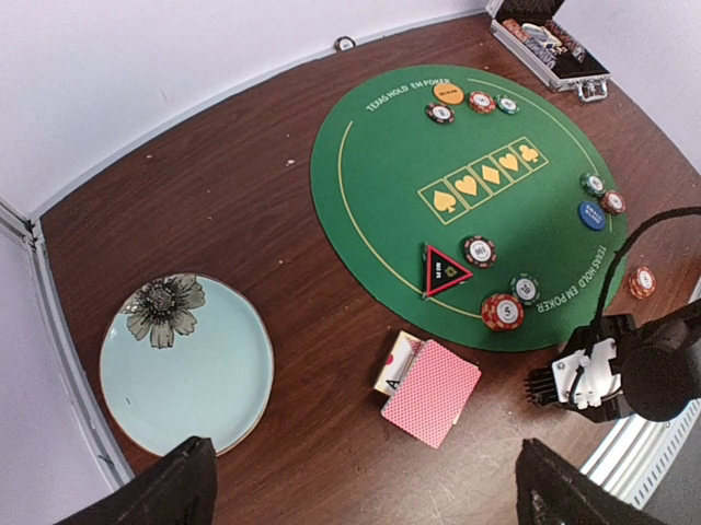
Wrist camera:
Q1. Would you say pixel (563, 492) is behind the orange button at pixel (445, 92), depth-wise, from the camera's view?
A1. no

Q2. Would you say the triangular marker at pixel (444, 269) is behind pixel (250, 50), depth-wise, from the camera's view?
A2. no

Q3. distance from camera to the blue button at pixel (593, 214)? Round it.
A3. approx. 46 centimeters

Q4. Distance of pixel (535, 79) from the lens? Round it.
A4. approx. 58 centimeters

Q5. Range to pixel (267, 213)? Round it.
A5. approx. 43 centimeters

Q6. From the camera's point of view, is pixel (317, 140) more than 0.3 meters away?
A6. yes

